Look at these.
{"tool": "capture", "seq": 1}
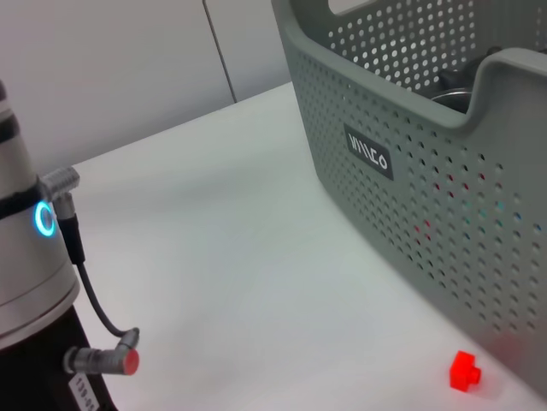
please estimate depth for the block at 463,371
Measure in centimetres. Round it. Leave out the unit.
29

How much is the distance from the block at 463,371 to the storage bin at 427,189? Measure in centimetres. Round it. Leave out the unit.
10

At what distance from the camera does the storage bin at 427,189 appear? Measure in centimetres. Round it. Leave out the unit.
27

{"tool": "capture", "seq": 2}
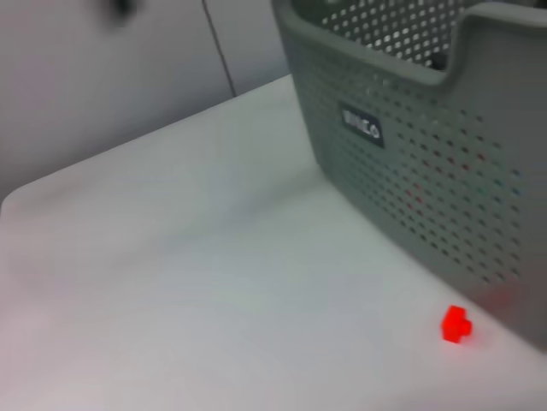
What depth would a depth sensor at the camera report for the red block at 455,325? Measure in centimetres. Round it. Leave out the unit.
30

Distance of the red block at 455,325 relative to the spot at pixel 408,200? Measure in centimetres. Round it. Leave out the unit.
8

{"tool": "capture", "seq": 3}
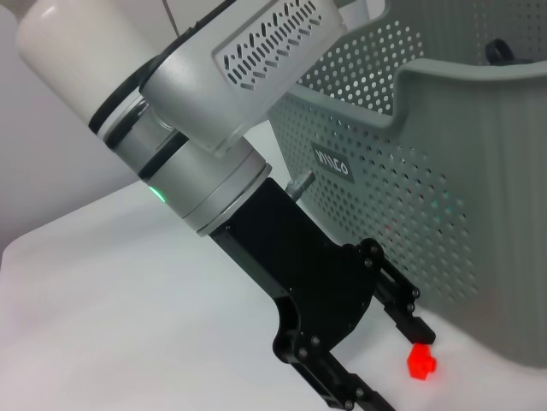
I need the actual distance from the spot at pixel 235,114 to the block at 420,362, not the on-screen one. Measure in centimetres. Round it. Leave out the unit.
20

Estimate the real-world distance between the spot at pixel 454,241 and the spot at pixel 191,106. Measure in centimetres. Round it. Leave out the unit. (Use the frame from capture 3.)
16

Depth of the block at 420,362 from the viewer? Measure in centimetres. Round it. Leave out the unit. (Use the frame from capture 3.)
32

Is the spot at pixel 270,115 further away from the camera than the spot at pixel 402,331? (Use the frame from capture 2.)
yes

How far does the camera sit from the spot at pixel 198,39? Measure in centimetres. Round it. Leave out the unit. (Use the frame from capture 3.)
21

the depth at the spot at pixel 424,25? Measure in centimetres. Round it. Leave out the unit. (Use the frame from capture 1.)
49

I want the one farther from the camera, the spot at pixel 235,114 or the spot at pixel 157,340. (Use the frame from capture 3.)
spot at pixel 157,340

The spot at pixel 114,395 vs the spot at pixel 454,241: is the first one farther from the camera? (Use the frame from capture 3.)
yes

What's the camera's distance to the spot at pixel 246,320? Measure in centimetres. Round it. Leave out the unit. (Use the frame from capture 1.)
37

